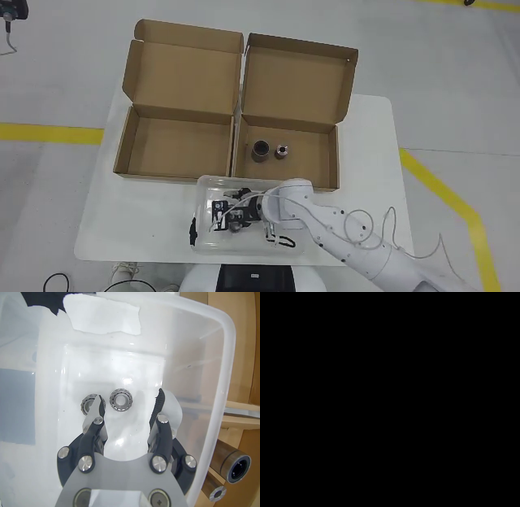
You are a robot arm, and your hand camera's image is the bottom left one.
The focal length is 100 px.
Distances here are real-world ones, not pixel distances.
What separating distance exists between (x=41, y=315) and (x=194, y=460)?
0.187 meters

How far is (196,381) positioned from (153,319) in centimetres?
7.6

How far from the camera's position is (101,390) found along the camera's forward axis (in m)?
0.164

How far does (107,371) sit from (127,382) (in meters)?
0.037

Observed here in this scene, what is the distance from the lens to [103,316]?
8.8cm

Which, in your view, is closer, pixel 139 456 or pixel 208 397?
pixel 208 397

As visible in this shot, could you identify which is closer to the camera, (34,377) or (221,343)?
(221,343)

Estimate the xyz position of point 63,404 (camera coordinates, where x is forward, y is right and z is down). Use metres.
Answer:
(0.160, -0.113, 0.009)

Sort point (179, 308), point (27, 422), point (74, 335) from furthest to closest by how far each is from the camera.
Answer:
point (27, 422)
point (74, 335)
point (179, 308)

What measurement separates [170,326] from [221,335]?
0.046 meters

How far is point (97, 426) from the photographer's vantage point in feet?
0.272

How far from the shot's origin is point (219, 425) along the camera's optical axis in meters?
0.085

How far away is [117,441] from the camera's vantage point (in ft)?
0.589

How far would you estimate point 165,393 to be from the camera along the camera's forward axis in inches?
4.10

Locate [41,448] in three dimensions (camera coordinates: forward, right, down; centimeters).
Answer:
(16.5, -16.0, 8.9)

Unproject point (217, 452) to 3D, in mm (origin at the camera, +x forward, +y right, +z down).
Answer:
(155, 143, 85)

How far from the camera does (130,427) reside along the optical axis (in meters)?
0.179

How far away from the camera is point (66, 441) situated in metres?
0.168

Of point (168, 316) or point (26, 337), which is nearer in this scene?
point (168, 316)

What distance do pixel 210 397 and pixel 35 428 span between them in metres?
0.254

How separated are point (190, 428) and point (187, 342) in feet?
0.316

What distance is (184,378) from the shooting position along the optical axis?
122mm

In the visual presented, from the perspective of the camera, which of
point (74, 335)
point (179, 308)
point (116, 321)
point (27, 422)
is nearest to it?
point (179, 308)
